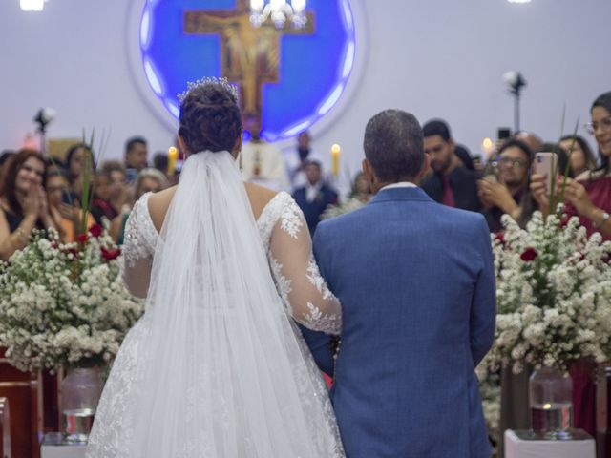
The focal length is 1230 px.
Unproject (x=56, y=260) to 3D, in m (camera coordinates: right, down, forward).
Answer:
(-1.01, 0.13, 4.99)

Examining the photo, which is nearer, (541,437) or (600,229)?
(541,437)

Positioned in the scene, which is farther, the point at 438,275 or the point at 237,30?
the point at 237,30

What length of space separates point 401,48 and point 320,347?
36.1 ft

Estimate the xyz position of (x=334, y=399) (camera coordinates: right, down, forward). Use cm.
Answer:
(9, 54, 388)

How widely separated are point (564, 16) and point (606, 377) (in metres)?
10.2

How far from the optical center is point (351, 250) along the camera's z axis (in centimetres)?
378

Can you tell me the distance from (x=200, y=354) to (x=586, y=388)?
2419 millimetres

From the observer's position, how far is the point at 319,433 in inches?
150

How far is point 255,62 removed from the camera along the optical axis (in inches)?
566

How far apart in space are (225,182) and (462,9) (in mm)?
11175

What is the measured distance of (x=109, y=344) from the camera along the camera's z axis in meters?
4.91

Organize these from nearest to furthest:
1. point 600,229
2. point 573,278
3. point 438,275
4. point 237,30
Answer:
point 438,275 < point 573,278 < point 600,229 < point 237,30

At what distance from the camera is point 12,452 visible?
558 centimetres

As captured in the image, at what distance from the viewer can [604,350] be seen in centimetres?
475

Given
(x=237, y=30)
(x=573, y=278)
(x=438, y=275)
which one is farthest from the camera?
(x=237, y=30)

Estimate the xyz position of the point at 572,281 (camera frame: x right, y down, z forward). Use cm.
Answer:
(102, 20, 468)

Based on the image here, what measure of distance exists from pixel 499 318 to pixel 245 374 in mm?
1294

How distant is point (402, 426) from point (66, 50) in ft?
38.1

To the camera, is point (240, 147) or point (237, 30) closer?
point (240, 147)

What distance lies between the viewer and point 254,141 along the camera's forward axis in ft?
43.9

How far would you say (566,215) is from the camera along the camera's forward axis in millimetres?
5156

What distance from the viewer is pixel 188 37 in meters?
14.4
